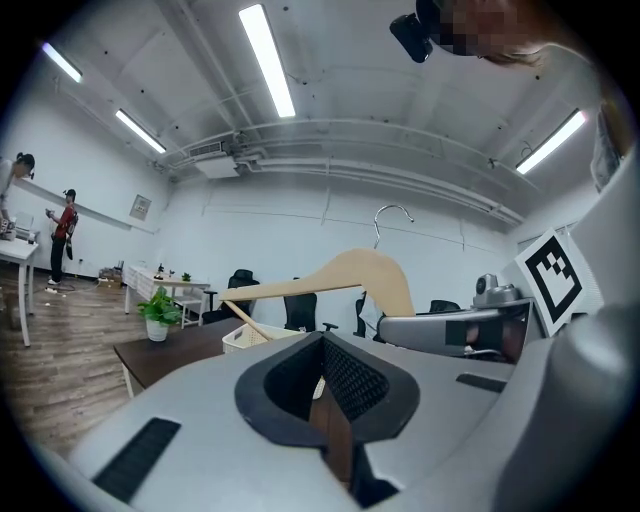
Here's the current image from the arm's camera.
Let me know the depth of the container at pixel (250,337). Round it. Write "absent" for anything that's not in the picture.
About 0.6 metres

If I'm looking through this camera, how far away is the spot at (360,288)? Round it.
About 2.1 metres

what depth is the spot at (263,222) at
Round it.
About 2.5 metres

